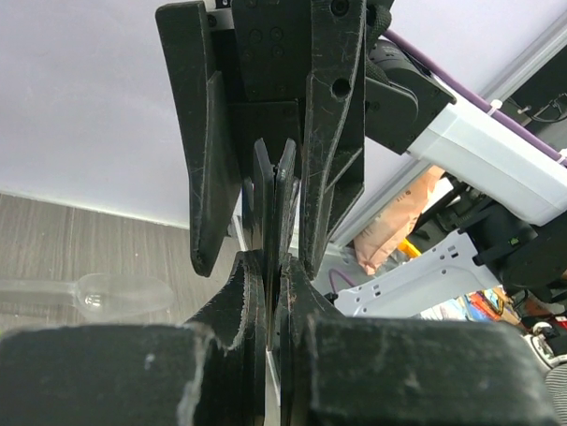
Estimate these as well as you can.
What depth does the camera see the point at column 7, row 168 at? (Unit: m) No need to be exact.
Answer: About 0.50 m from the camera.
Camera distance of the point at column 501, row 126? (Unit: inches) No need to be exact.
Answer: It's about 12 in away.
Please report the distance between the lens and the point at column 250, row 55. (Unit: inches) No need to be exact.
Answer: 7 in or so.
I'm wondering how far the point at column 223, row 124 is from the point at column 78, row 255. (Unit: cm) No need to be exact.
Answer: About 42 cm, straight-line.
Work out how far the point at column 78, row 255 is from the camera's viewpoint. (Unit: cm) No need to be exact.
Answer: Somewhere near 50 cm.
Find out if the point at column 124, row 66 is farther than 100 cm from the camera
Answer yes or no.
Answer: no
